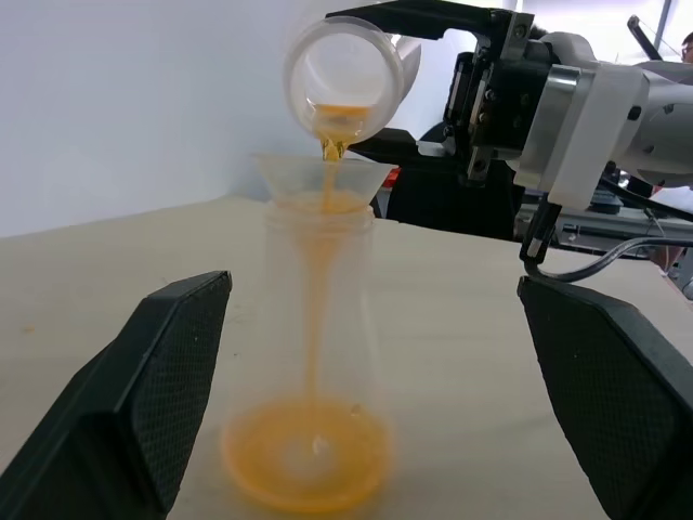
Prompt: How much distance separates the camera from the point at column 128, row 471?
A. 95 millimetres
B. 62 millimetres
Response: B

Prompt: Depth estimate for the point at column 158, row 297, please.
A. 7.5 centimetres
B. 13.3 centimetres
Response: A

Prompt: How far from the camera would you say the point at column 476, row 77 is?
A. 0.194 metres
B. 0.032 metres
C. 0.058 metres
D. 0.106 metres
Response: A

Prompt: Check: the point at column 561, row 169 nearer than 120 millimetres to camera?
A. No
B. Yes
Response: A

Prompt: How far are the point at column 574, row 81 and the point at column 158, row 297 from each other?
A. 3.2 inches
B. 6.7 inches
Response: B

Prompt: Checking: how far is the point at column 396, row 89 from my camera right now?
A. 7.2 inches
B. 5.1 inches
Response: A

